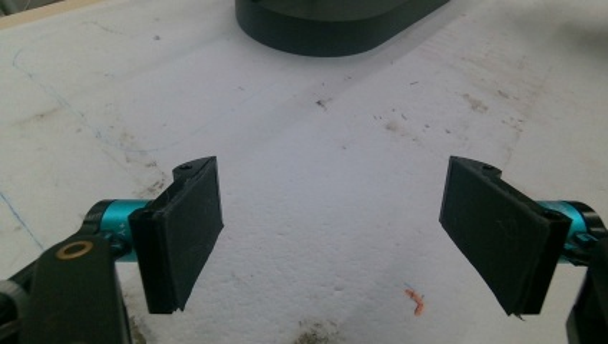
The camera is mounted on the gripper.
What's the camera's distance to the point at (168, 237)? 7.0 centimetres
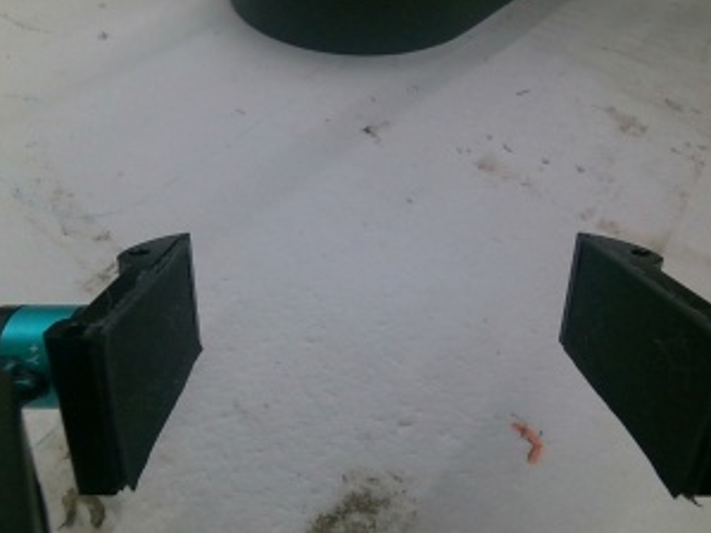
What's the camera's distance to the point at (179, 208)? 19.0 centimetres
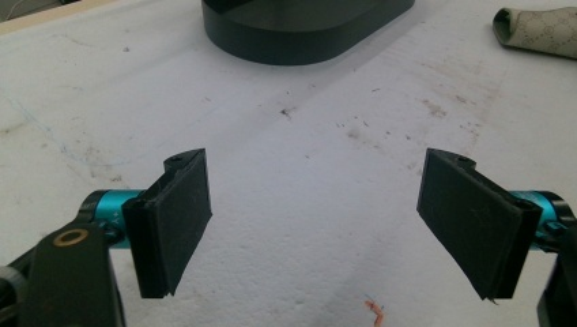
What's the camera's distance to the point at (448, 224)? 9.0 centimetres
